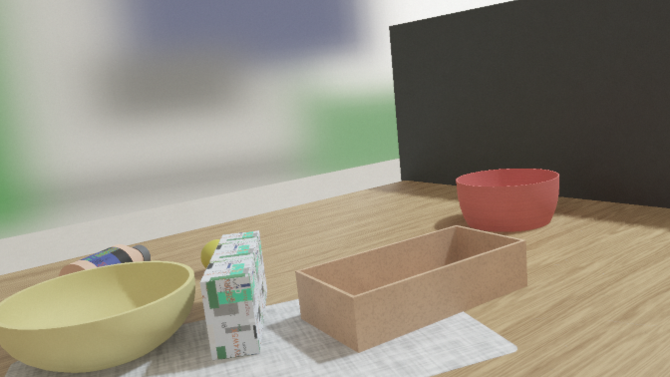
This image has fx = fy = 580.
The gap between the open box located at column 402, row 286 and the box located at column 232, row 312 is 1.4 inches.
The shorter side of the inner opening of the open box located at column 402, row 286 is 3.8 inches.
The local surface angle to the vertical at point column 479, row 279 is 0°.
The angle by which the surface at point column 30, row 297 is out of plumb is 3°.
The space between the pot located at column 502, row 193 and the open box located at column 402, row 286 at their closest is 5.5 inches.
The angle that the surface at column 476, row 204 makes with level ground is 83°.
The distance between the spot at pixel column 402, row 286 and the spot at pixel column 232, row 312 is 5.8 inches.
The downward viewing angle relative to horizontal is 10°.
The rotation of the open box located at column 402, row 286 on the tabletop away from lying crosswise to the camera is 31°.
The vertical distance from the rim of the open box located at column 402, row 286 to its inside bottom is 1.8 inches.
